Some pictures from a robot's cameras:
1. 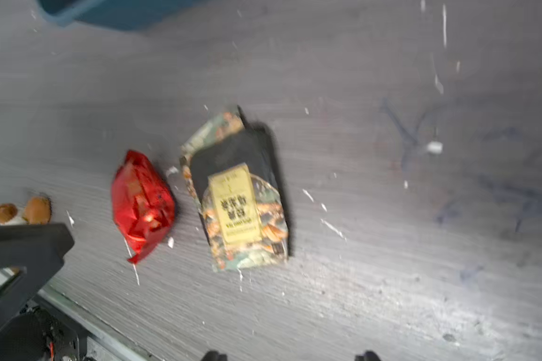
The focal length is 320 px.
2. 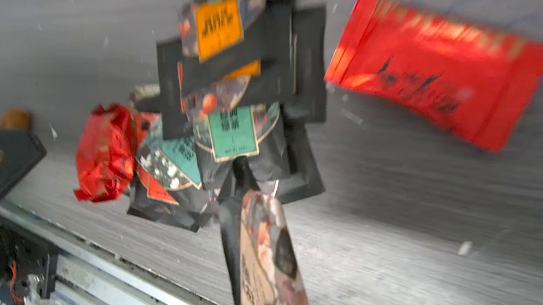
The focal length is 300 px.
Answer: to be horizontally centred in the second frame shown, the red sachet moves left.
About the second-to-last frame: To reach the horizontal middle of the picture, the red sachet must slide right.
